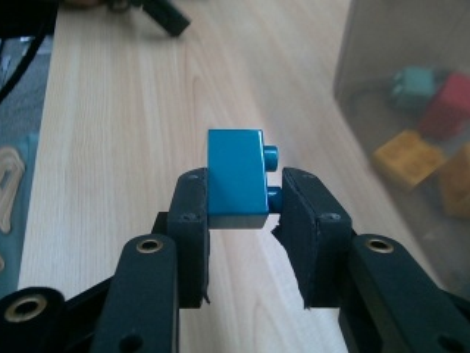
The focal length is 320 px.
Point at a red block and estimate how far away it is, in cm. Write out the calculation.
Location: (453, 109)
Edges: (434, 96), (468, 120)
Size in pixels = sqrt((468 - 434)^2 + (120 - 96)^2) = 42 px
Physical size ≈ 1.8 cm
Depth = focal length * physical size / size in pixels = 320 * 1.8 / 42 = 13.7 cm
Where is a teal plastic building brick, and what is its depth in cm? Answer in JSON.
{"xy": [243, 200], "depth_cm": 9.8}
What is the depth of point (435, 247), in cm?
17.5
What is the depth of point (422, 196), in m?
0.18
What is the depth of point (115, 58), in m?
0.29
